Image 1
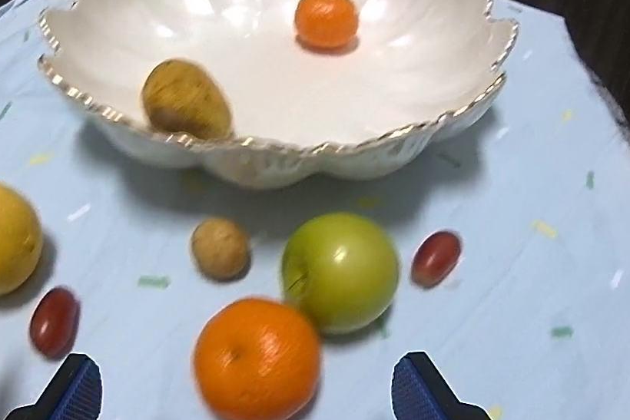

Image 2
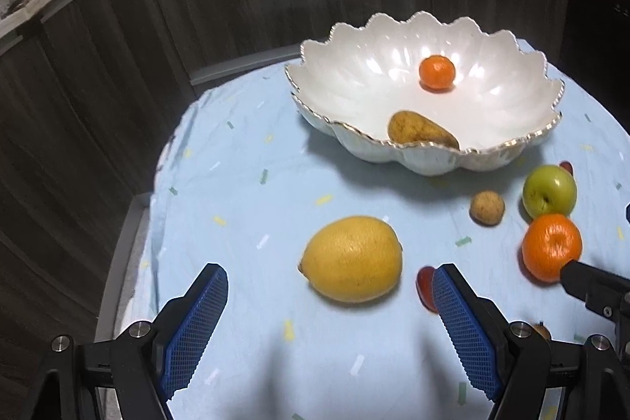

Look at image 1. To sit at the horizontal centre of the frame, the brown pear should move right.
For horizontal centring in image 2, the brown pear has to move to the left.
